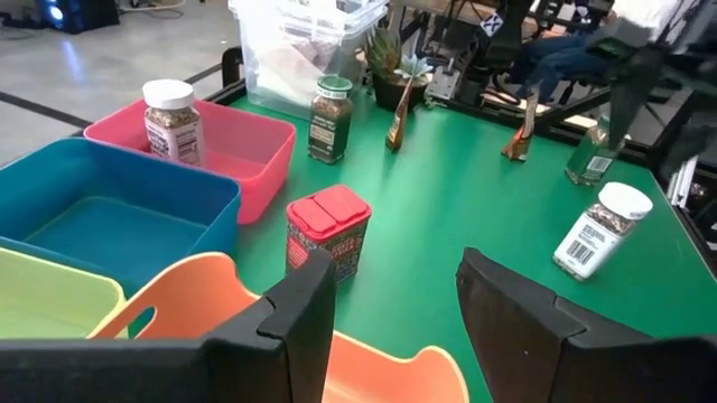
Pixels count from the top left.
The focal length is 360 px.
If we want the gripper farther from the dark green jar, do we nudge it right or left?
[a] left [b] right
b
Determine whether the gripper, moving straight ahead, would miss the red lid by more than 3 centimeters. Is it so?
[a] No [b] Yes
b
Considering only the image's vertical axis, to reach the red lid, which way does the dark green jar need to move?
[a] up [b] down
b
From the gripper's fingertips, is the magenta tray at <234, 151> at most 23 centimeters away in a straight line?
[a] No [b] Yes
a
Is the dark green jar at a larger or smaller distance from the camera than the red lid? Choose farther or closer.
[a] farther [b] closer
a
